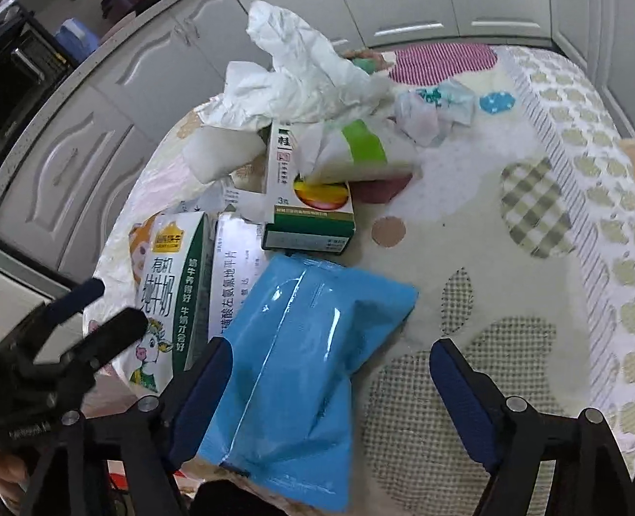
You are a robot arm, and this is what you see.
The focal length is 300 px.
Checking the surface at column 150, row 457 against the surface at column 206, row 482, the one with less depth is the surface at column 150, row 457.
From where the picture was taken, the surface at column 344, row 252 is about 17 cm away.
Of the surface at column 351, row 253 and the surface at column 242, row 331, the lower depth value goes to the surface at column 242, row 331.
